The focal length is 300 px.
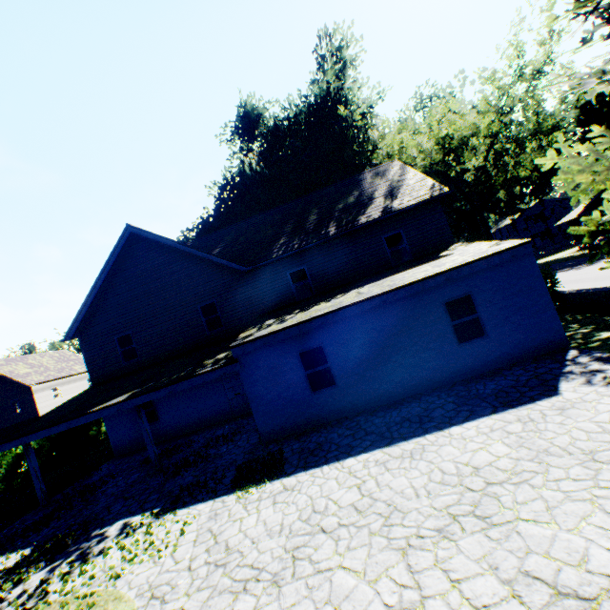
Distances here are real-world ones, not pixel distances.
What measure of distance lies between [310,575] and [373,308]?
7.15m

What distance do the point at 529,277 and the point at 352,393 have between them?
6.63m

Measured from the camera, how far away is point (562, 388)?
6969mm

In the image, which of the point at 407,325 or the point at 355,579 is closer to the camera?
the point at 355,579

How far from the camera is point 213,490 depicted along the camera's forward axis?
26.2 feet

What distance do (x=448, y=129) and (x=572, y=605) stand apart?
24541 mm

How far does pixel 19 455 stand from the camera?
18.5 metres

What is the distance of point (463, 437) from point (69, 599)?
8243 mm

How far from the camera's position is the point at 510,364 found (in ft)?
31.2

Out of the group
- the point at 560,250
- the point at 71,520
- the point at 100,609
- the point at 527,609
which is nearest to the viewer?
the point at 527,609

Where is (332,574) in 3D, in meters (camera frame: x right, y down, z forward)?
(0.38, 3.72, 4.21)

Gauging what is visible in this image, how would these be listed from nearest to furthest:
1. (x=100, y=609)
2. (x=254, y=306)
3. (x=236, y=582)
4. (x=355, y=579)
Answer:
(x=355, y=579) < (x=236, y=582) < (x=100, y=609) < (x=254, y=306)

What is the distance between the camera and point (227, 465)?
9.50 metres

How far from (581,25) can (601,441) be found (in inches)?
322

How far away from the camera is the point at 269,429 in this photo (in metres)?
10.4

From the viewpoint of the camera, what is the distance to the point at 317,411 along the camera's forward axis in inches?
401

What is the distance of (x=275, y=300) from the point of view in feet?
50.9

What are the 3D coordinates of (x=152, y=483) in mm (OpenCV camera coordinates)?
(-5101, 5997, 10234)

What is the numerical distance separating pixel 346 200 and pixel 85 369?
139 ft

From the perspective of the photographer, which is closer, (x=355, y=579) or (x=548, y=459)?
(x=355, y=579)

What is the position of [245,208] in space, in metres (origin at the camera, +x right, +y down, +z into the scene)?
(-5.78, -9.38, 29.58)

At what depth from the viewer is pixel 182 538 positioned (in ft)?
20.9
